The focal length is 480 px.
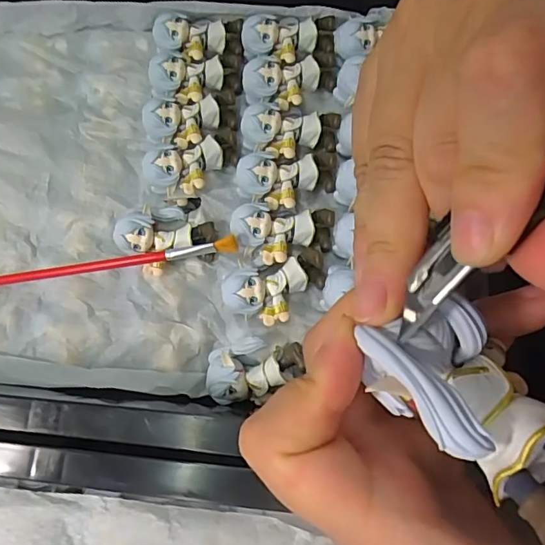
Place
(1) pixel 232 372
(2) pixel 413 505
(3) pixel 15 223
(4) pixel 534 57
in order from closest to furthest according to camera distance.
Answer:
(4) pixel 534 57, (2) pixel 413 505, (1) pixel 232 372, (3) pixel 15 223

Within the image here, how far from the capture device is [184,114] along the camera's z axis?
31.0 cm

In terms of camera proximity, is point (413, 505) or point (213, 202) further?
point (213, 202)

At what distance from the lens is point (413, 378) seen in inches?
4.34

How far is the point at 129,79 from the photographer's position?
1.092 ft

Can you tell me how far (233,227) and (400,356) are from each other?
19.0cm

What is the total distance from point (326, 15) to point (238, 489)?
11.90 inches

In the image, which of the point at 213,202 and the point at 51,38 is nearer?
the point at 213,202

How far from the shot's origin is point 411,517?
4.35 inches

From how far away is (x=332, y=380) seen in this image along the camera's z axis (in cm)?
11.7

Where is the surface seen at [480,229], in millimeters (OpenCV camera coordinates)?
(40, -9, 98)

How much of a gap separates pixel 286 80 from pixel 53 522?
11.87 inches

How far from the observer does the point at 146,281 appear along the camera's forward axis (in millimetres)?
306

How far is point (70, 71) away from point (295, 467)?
1.114 feet

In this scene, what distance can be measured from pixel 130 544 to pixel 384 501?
0.211m

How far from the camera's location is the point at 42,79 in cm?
33.7

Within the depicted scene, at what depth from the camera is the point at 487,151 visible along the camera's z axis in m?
0.092

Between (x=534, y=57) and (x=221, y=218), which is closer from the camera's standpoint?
(x=534, y=57)

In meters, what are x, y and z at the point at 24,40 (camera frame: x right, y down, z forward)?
(-0.188, -0.176, 0.340)

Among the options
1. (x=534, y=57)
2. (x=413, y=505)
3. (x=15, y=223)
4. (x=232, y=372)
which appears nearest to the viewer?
(x=534, y=57)

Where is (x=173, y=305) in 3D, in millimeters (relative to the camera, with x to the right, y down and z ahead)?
(-63, 21, 305)

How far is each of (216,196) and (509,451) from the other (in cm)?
24.3

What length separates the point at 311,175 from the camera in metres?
0.304
